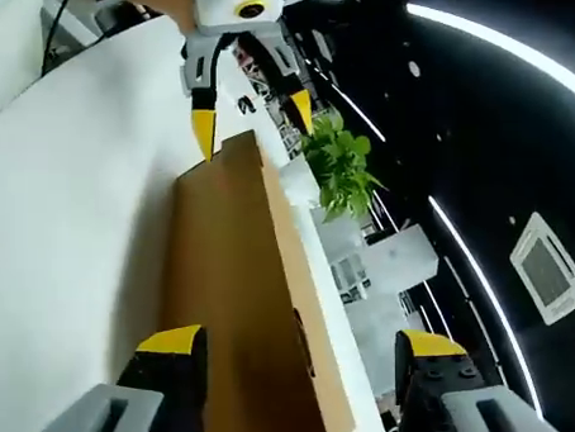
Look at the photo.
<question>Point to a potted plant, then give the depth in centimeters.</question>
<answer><340, 177>, 80.3 cm</answer>
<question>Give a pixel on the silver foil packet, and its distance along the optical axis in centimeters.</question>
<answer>not visible</answer>
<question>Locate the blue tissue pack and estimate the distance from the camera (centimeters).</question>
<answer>not visible</answer>
